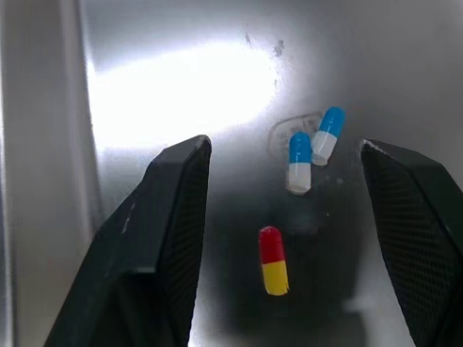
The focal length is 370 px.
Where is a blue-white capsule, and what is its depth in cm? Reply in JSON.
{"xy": [298, 173], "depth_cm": 12.6}
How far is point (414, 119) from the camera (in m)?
0.134
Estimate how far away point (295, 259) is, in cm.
11.9
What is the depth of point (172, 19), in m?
0.143
